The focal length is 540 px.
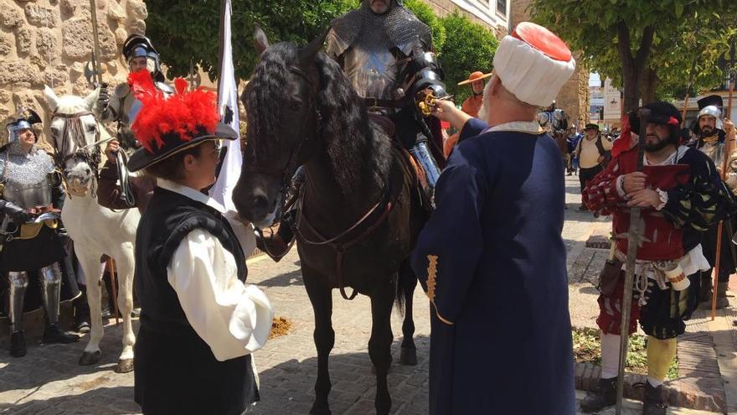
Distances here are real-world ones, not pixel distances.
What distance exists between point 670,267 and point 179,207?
302 cm

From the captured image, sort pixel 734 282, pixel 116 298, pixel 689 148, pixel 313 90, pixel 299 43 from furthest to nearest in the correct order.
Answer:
pixel 299 43 > pixel 734 282 > pixel 116 298 > pixel 689 148 > pixel 313 90

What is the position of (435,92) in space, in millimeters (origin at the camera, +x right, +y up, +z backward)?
(437, 753, -3574)

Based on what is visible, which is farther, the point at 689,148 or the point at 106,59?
the point at 106,59

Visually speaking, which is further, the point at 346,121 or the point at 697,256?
the point at 697,256

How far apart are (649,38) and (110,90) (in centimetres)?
609

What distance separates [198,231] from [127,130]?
325 cm

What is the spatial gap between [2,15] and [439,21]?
67.1ft

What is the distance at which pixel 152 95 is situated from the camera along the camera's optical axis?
2.17 meters

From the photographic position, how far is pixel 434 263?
1885 millimetres

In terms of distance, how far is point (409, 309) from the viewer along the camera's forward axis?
4.68 meters

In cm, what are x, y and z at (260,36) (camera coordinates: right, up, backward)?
(-61, 96, -307)

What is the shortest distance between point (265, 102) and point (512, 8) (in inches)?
1818

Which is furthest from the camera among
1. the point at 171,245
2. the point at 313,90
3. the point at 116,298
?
the point at 116,298

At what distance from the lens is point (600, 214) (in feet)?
12.3

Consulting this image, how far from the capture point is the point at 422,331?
5.29 m

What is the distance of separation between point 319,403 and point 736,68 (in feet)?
17.6

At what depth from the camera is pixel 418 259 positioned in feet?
6.39

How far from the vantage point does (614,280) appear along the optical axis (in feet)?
11.9

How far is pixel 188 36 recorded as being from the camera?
26.3ft

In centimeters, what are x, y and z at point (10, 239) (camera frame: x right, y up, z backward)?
(-324, -29, -493)

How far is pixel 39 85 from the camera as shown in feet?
18.2

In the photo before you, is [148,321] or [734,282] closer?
[148,321]
